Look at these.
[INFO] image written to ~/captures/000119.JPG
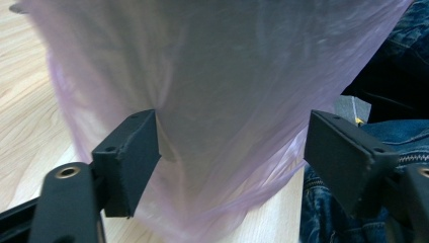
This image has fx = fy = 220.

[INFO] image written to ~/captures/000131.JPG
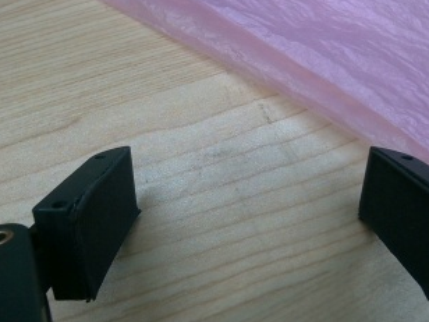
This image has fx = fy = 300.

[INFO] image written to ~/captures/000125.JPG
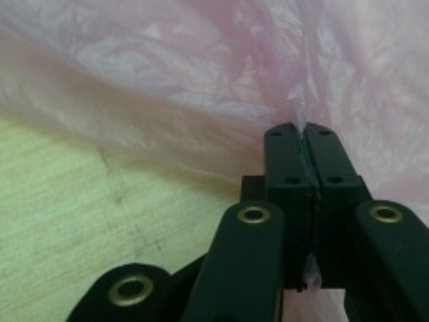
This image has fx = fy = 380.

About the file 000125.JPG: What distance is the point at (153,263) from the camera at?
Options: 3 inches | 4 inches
4 inches
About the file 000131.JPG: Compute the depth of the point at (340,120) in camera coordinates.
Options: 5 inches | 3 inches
5 inches
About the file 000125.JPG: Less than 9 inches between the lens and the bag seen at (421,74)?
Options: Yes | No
Yes
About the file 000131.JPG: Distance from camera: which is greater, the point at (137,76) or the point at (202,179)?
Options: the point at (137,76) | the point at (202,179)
the point at (137,76)
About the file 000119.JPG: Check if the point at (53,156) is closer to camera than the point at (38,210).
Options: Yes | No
No
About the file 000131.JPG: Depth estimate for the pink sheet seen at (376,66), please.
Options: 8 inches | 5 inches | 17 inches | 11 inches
5 inches
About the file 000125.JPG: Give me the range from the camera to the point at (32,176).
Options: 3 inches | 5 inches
5 inches
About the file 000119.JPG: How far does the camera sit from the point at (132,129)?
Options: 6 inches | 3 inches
3 inches
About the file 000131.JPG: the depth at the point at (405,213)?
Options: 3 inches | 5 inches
3 inches
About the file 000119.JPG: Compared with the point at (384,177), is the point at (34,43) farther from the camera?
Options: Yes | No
Yes
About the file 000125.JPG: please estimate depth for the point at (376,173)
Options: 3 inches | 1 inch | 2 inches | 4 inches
4 inches
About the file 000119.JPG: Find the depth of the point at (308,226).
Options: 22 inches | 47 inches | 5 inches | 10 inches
10 inches
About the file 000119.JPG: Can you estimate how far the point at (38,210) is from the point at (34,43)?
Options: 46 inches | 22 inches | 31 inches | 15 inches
15 inches
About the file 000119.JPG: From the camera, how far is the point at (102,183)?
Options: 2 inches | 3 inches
3 inches
